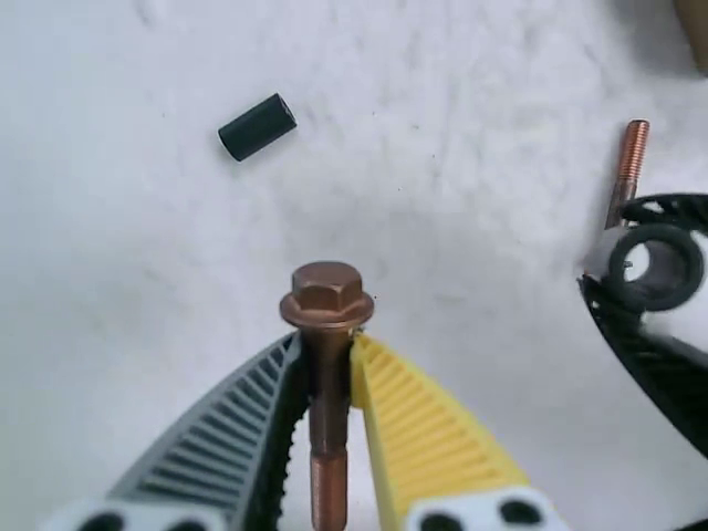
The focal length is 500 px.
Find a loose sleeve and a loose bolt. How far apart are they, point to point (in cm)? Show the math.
Loose sleeve: at (256, 126), depth ~ 25.3 cm
Loose bolt: at (627, 165), depth ~ 24.5 cm
Gap in the image plane ~ 18.4 cm
Depth gap = 25.3 - 24.5 = 0.8 cm
Total distance = sqrt(gap in the image plane**2 + depth gap**2) = sqrt(18.4**2 + 0.8**2) = 18.4 cm
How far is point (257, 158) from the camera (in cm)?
27.2
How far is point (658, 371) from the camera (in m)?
0.13
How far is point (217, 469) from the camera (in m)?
0.09
